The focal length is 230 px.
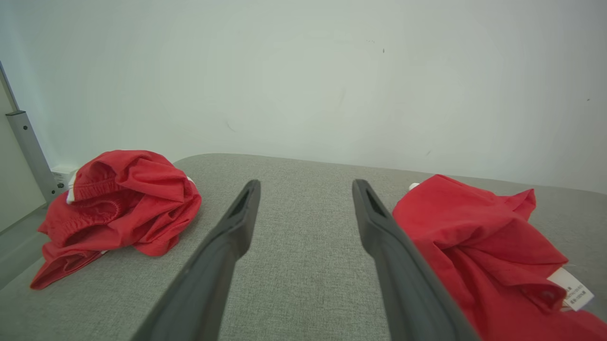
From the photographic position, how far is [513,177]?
2.079 feet

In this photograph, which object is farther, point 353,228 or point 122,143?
point 122,143

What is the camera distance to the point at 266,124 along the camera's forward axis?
634mm

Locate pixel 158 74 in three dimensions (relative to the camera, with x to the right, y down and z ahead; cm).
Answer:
(-37.8, -23.4, 61.1)

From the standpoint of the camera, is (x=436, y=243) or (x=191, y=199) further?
(x=191, y=199)

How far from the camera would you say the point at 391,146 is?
629mm

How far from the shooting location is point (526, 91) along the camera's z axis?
1.799 ft

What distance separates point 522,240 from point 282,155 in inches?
21.05

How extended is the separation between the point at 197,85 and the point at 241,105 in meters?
0.127

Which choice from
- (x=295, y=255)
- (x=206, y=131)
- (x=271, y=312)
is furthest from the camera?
(x=206, y=131)

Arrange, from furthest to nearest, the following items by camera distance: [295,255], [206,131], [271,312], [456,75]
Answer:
1. [206,131]
2. [456,75]
3. [295,255]
4. [271,312]

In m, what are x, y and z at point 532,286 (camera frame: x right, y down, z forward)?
(0.196, 0.105, 0.183)

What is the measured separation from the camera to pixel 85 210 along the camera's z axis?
0.248 m

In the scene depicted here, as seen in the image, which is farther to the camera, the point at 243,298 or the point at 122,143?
the point at 122,143

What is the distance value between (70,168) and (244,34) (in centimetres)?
73.3

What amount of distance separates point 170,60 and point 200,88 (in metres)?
0.099

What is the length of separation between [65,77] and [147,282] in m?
0.764

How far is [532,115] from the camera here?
568 millimetres

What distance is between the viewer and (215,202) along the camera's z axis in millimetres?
329

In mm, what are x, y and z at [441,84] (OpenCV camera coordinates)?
(344, -193, 561)

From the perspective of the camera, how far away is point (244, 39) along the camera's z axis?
1.851ft

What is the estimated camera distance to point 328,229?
0.285 m

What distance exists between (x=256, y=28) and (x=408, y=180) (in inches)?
19.10
